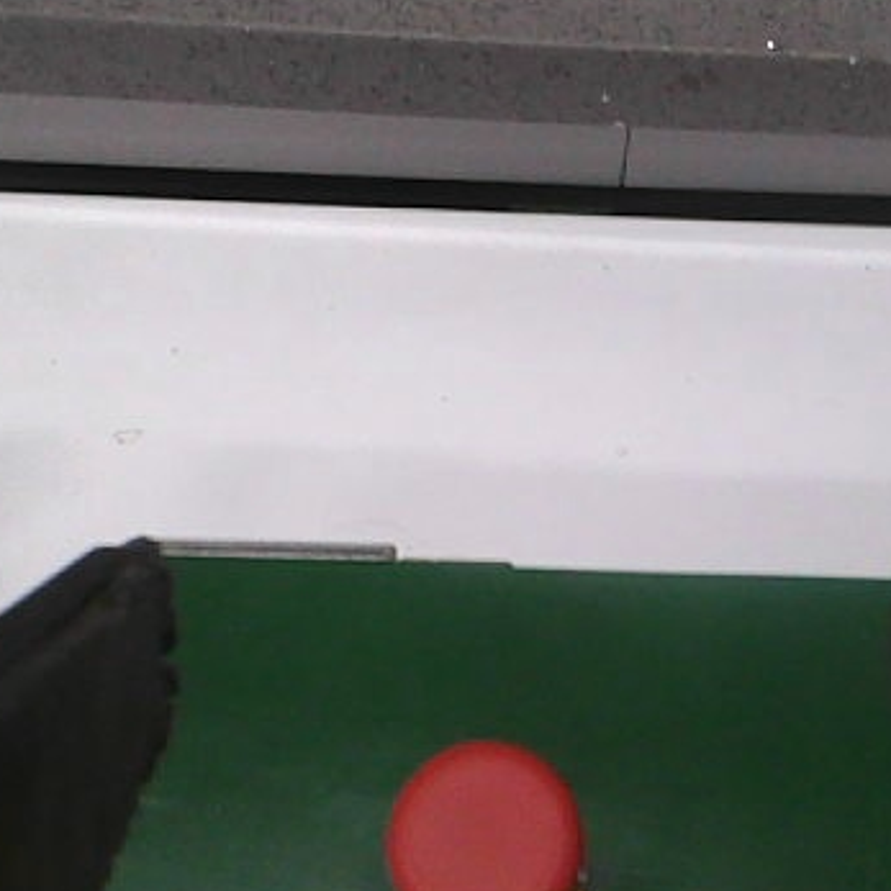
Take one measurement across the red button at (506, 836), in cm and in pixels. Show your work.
Real size ≈ 3.9 cm
Endpoints: (391, 875), (578, 812)
Size in the image = √((578 - 391)² + (875 - 812)²) = 197 px
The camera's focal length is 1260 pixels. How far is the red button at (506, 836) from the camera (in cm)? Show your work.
Distance = focal length × real size / size in the image = 1260 × 3.9 / 197 = 24.9 cm
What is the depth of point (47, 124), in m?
0.501
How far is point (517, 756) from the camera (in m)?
0.264
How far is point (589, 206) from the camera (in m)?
0.534
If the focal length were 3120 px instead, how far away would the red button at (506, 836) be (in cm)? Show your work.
Distance = focal length × real size / size in the image = 3120 × 3.9 / 197 = 61.8 cm
